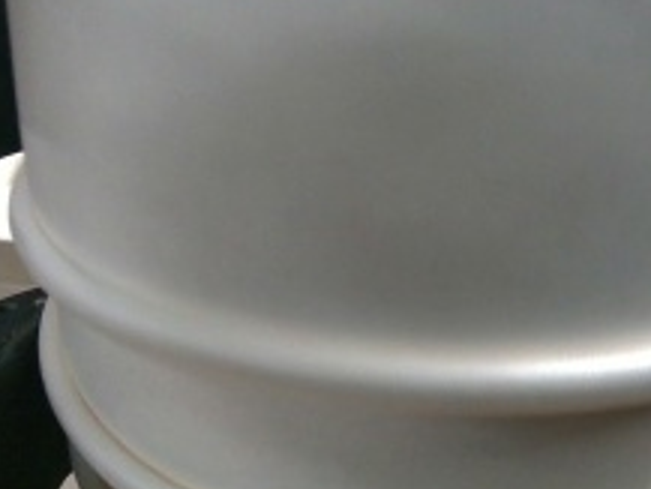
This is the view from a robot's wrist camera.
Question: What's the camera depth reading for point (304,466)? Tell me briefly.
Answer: Point (304,466) sits 2 inches from the camera.

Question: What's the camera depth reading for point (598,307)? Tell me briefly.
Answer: Point (598,307) sits 2 inches from the camera.

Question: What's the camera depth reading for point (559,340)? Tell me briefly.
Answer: Point (559,340) sits 2 inches from the camera.

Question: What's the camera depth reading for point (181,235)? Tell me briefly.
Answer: Point (181,235) sits 2 inches from the camera.

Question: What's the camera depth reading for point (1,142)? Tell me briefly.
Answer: Point (1,142) sits 45 inches from the camera.

